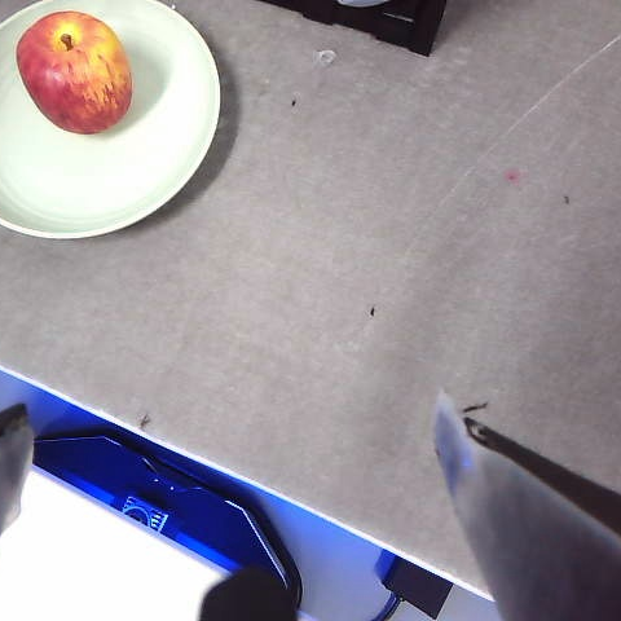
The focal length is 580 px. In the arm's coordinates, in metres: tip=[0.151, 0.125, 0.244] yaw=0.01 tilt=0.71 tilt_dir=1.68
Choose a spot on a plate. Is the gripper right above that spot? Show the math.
Plate: at (43, 180)
Going straight down, the gripper lands at: (265, 476)
Error right in the image ~ -0.159 m
Error up in the image ~ 0.204 m
Image right, in the arm's axes = (cos(yaw), sin(yaw)) = (cos(0.01), sin(0.01)) = (1.000, 0.010)
Image up, in the arm's axes = (-sin(yaw), cos(yaw)) = (-0.010, 1.000)
Move = error right * image right + error up * image up = -0.159 * (1.000, 0.010) + 0.204 * (-0.010, 1.000) = (-0.161, 0.202) m
New position = tip + move = (0.151, 0.125) + (-0.161, 0.202) = (-0.010, 0.327) m
Length of the move = sqrt((-0.161)**2 + 0.202**2) = 0.258 m
Lined up (within 0.02 m)? 0.258 >= 0.02, so no
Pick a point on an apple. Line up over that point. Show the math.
Apple: at (71, 64)
Going straight down, the gripper lands at: (265, 476)
Error right in the image ~ -0.119 m
Error up in the image ~ 0.245 m
Image right, in the arm's axes = (cos(yaw), sin(yaw)) = (cos(0.01), sin(0.01)) = (1.000, 0.010)
Image up, in the arm's axes = (-sin(yaw), cos(yaw)) = (-0.010, 1.000)
Move = error right * image right + error up * image up = -0.119 * (1.000, 0.010) + 0.245 * (-0.010, 1.000) = (-0.121, 0.244) m
New position = tip + move = (0.151, 0.125) + (-0.121, 0.244) = (0.030, 0.369) m
Length of the move = sqrt((-0.121)**2 + 0.244**2) = 0.272 m
Lined up already (within 0.02 m)? 0.272 >= 0.02, so no
